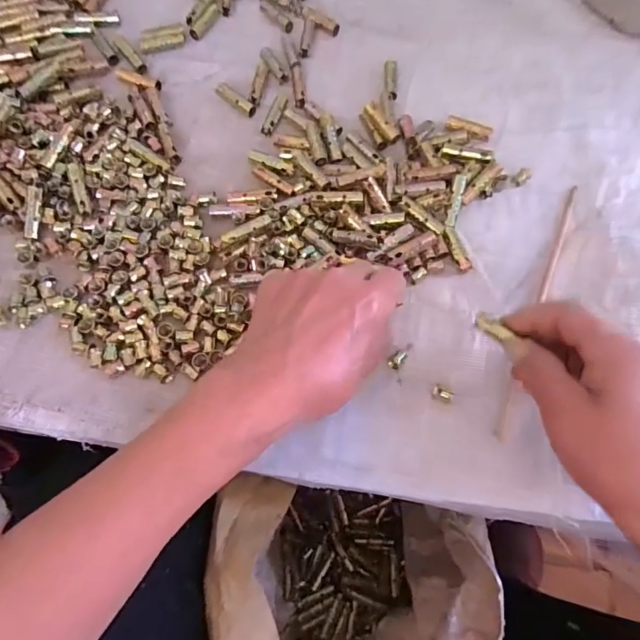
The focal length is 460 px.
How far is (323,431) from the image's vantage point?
31.0 cm

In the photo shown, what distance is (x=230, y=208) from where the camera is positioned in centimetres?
37.4

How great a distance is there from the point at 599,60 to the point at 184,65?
401 millimetres

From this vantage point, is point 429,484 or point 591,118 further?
point 591,118

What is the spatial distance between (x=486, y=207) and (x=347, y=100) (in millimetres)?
167

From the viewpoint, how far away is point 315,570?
500 millimetres

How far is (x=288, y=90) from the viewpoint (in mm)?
430

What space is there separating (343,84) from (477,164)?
15.9 centimetres

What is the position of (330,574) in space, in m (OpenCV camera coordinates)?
(0.011, 0.275, 0.499)

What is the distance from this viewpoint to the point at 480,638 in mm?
348

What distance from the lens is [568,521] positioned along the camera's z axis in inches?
10.99

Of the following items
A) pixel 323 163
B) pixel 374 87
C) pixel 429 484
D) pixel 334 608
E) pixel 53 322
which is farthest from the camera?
pixel 334 608

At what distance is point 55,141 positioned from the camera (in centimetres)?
38.0

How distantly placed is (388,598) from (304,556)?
9.8cm

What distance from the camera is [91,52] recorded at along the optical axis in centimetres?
43.7

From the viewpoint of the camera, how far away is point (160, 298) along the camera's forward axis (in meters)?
0.34

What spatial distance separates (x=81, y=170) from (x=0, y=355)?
159mm

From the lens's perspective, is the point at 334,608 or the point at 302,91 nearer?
the point at 302,91

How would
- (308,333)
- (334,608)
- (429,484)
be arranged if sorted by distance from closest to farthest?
(308,333) → (429,484) → (334,608)

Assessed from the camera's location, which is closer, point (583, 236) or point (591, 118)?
point (583, 236)

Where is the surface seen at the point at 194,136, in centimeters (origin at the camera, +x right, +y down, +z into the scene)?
(-11.2, -16.3, 40.9)

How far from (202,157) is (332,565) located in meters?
0.44

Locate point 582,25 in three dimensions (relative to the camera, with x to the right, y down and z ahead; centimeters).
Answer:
(26.5, -29.6, 46.4)
